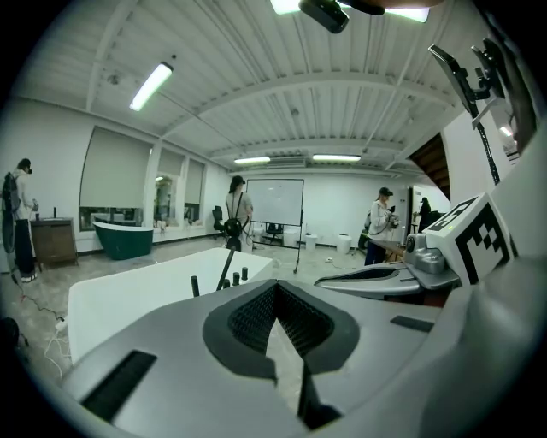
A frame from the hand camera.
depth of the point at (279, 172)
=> 416.0 cm.
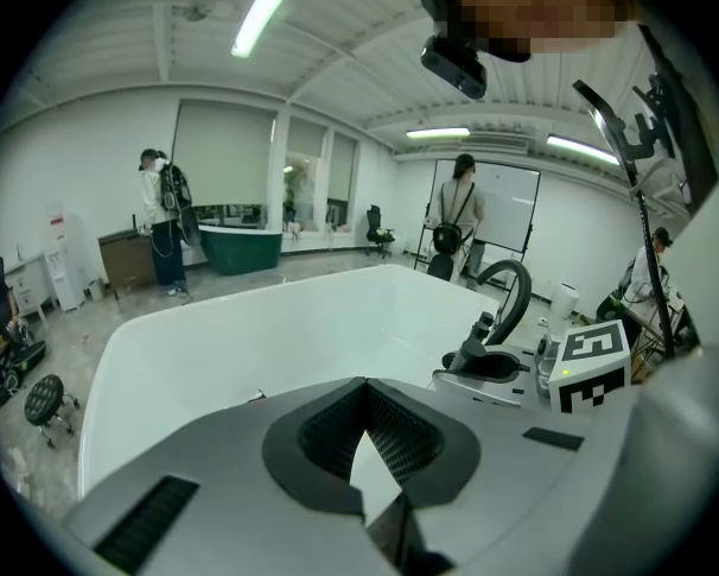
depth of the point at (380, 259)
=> 380.2 cm.
